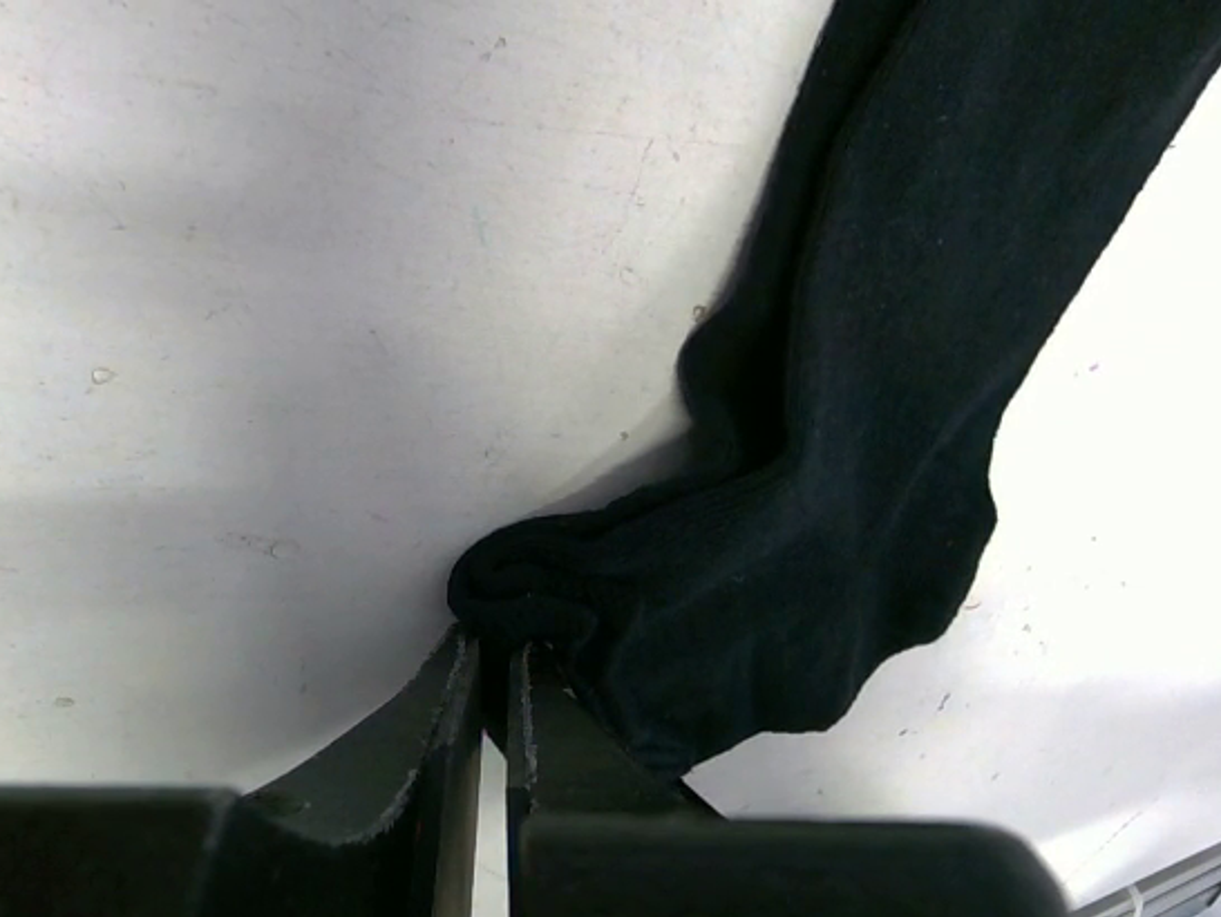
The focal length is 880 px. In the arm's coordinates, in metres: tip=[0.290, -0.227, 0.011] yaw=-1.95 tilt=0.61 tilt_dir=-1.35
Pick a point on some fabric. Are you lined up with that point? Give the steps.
Fabric: pixel (971, 146)
Where the gripper would land if it went straight down: (484, 629)
Offset right in the picture ~ 0.087 m
Offset up in the picture ~ 0.074 m
Picture right, in the arm's axes = (cos(yaw), sin(yaw)) = (cos(-1.95), sin(-1.95)) = (-0.370, -0.929)
Picture up, in the arm's axes = (-sin(yaw), cos(yaw)) = (0.929, -0.370)
Move = offset right * picture right + offset up * picture up = 0.087 * (-0.370, -0.929) + 0.074 * (0.929, -0.370) = (0.037, -0.108) m
New position = tip + move = (0.290, -0.227) + (0.037, -0.108) = (0.327, -0.335) m
Distance to move = sqrt(0.037**2 + (-0.108)**2) = 0.114 m
Lined up (within 0.02 m)? 0.114 >= 0.02, so no
